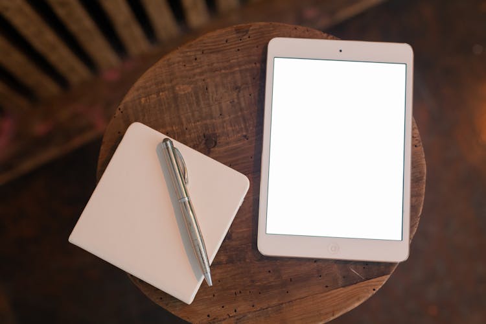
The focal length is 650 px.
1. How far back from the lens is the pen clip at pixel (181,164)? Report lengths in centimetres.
59.4 cm.
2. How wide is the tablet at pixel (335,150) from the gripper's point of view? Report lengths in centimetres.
13.6 cm.
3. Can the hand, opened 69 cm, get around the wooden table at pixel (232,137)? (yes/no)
Yes.
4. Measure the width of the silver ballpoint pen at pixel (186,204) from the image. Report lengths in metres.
0.010 m.
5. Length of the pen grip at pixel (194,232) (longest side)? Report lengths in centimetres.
6.6 cm.
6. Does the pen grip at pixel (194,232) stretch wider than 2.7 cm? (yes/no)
No.
